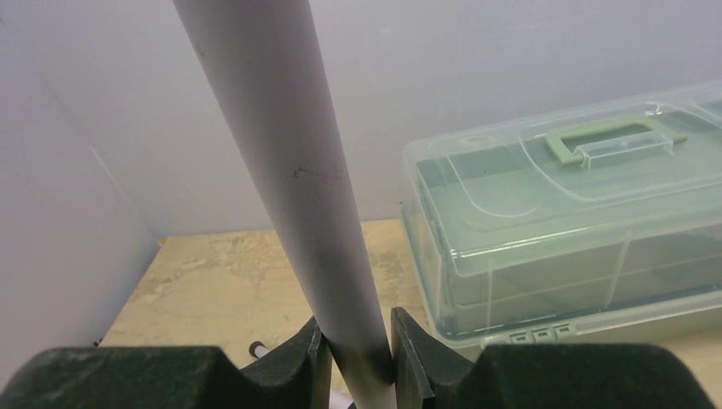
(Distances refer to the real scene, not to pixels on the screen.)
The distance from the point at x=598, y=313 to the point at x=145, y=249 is 27.7 inches.
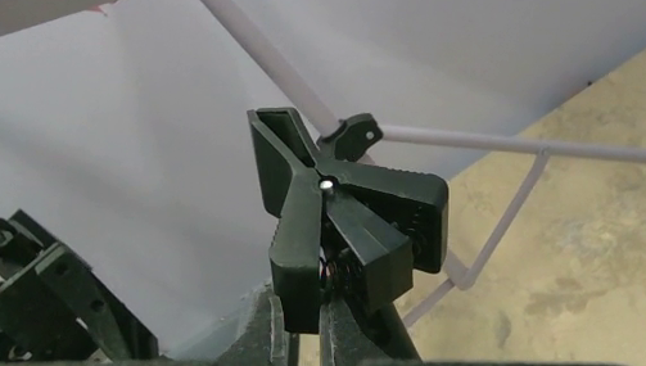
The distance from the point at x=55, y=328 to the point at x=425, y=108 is 21.2 inches.
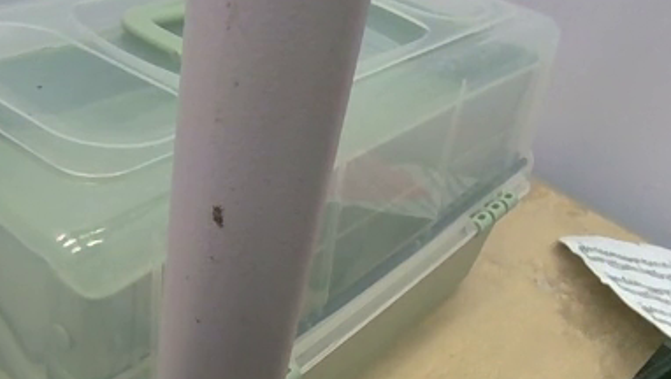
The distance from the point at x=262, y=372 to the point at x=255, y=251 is 0.8 inches.
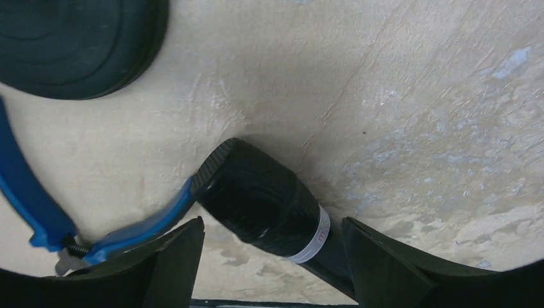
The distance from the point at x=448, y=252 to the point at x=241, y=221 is 6.3 inches.
